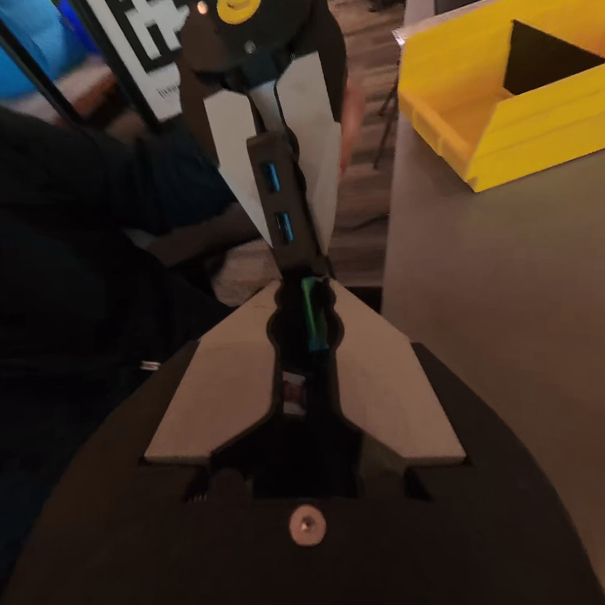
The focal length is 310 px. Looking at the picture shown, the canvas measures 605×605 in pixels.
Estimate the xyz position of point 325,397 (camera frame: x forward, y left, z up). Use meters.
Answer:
(0.328, -0.024, -0.101)

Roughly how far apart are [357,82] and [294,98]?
8.679 feet

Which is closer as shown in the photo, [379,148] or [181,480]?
[181,480]

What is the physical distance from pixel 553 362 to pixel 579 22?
475 mm

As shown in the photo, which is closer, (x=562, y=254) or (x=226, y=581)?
(x=226, y=581)

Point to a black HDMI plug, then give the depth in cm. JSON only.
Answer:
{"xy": [310, 313], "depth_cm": 13.9}

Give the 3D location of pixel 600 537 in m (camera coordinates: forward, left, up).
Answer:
(0.178, -0.175, -0.139)

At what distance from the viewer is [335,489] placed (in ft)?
1.033

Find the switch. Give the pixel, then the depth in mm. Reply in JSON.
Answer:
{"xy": [284, 196], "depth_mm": 136}

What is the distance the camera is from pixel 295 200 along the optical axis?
5.38 inches

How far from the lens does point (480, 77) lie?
441mm

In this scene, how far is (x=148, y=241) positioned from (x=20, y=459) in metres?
0.407

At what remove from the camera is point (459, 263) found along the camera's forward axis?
0.312m

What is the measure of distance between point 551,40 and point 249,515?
1.749 ft

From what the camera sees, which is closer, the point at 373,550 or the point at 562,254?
the point at 373,550

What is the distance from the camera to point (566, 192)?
324mm

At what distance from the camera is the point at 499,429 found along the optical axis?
0.068m

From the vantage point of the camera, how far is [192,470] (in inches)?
2.40

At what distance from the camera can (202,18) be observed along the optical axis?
0.176 metres
